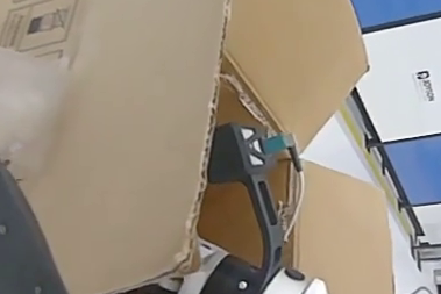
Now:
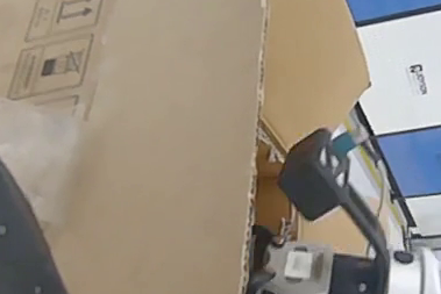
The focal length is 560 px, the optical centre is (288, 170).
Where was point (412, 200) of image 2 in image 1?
[420, 208]
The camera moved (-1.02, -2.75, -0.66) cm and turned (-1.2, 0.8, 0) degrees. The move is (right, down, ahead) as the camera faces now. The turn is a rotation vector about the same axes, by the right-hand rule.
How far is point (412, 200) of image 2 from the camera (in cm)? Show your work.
In image 1: (420, 208)
Lens distortion: small
Without the rotation = (420, 208) rotated by (1.2, -0.8, 0) degrees = (412, 196)
Parallax in y = 196 − 200 = -4 px, too small to triangulate
Depth by eye ≈ 517.5 cm
